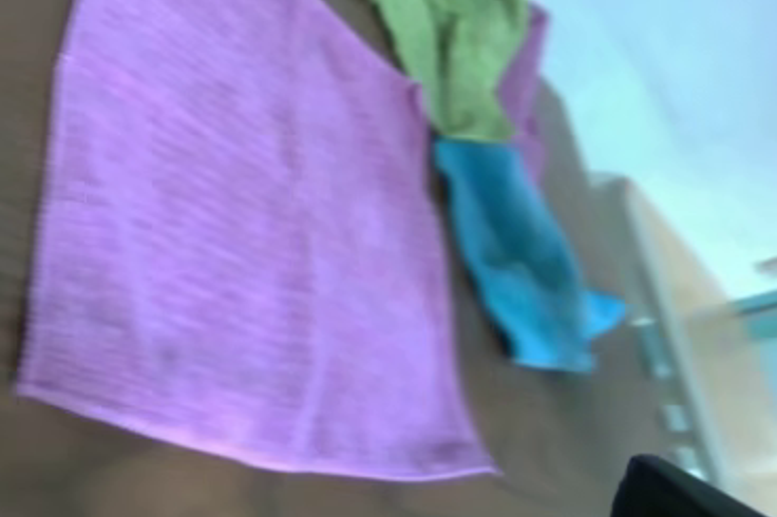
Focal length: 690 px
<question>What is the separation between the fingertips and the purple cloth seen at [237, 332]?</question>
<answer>Something like 200 mm.</answer>
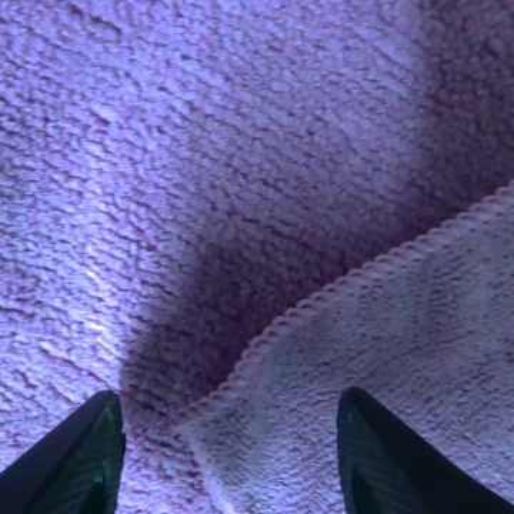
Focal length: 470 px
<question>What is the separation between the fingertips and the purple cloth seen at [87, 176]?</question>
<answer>Something like 59 mm.</answer>
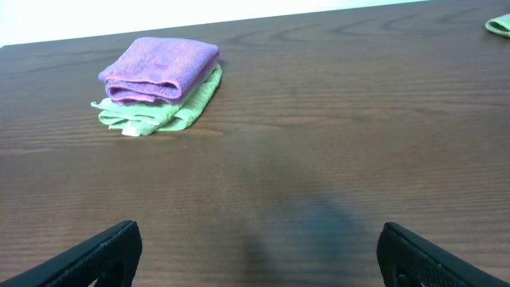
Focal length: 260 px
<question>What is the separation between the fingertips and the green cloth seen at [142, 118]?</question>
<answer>Something like 269 mm.</answer>
